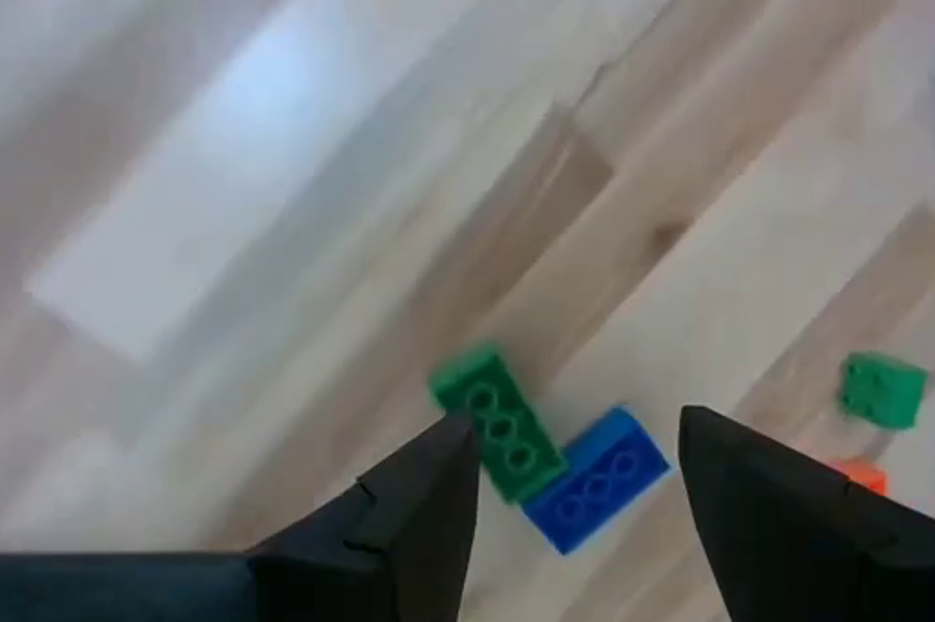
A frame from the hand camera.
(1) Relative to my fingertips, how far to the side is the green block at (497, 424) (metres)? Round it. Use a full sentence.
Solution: Centering the tool tip on the green block at (497, 424) calls for a sideways translation of 0.02 m to the left.
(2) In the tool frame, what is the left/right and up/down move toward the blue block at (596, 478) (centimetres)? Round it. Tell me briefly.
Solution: Go 2 cm to the right and 10 cm down.
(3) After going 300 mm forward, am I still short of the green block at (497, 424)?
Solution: No.
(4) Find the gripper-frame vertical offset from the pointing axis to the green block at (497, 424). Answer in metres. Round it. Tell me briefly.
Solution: Move the gripper 0.06 m down.
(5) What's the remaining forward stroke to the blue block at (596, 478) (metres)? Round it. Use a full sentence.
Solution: The gripper's remaining advance to be level with the blue block at (596, 478) is 0.13 m.
